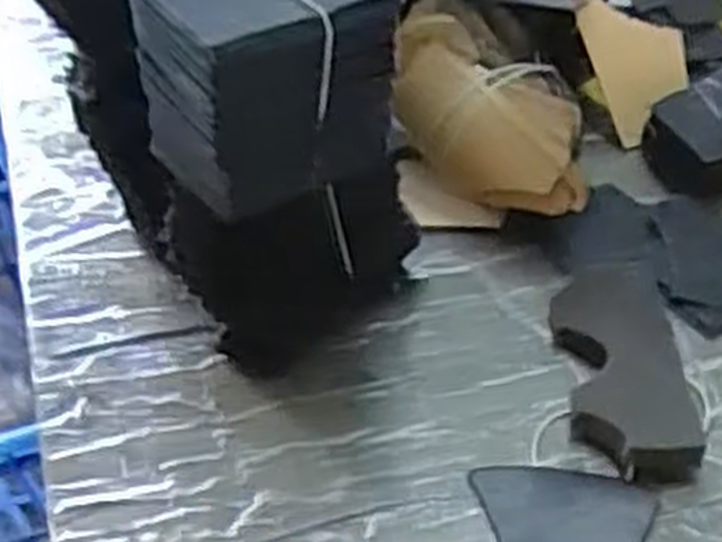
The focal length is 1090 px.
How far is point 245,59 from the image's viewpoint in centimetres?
40.7

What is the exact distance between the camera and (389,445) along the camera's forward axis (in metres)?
0.511

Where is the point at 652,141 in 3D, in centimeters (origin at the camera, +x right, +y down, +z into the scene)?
(17.3, -7.8, 63.6)

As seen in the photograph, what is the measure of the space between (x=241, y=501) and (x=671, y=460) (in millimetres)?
192

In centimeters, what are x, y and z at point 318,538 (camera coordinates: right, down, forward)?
(-1.7, 11.6, 47.8)

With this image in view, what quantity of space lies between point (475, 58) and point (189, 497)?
10.17 inches

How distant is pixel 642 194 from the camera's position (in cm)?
62.0

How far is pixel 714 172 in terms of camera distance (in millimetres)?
609

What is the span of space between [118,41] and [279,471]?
7.87 inches

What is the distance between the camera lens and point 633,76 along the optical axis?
26.78 inches

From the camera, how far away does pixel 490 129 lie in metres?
0.569

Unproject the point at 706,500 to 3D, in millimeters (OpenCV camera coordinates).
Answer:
(157, 105, 475)

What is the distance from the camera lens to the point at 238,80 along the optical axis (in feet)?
1.359

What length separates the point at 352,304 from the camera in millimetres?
559

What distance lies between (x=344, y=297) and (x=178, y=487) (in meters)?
0.121

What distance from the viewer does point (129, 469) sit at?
20.08 inches

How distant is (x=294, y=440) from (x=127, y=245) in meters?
0.152
